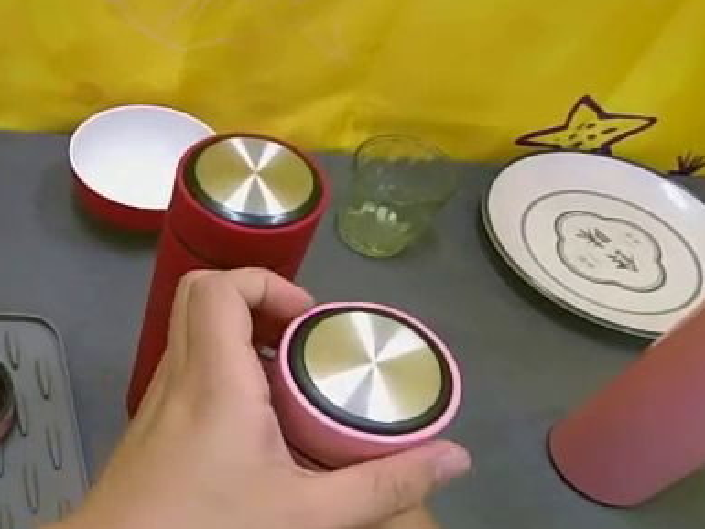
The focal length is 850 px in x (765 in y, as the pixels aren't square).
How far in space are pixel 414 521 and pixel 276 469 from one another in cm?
15.8

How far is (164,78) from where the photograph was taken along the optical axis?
60.6 centimetres

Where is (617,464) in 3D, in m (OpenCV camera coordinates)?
(0.146, 0.128, 0.552)

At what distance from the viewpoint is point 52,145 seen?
0.63 m

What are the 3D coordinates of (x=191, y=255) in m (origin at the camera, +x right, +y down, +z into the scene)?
(-0.066, -0.004, 0.349)

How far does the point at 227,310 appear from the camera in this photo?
293mm

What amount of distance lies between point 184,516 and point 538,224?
0.50 m

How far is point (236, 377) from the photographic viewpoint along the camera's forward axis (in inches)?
11.19

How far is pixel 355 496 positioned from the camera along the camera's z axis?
28.6cm

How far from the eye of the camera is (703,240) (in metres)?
0.75

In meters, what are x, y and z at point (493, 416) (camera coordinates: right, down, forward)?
(0.084, 0.106, 0.580)

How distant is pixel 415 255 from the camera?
0.66 m

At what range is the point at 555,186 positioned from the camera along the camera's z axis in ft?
2.43

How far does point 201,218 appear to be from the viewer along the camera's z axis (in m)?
0.34
